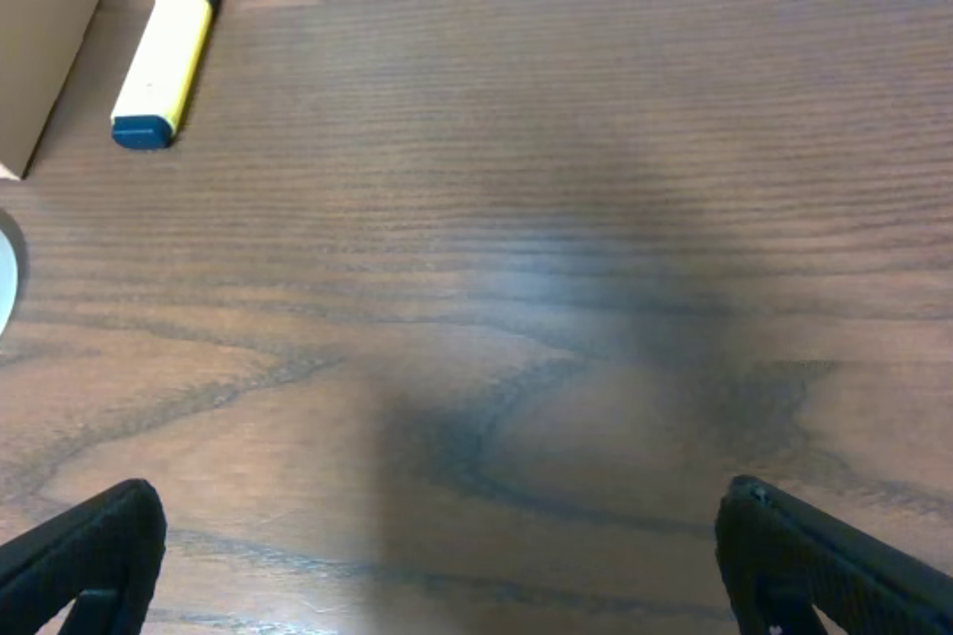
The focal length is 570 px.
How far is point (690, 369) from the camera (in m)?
0.182
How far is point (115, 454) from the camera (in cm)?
18.7
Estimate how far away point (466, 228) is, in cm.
21.1
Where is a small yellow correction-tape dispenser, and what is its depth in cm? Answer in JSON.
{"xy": [163, 69], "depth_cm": 24.4}
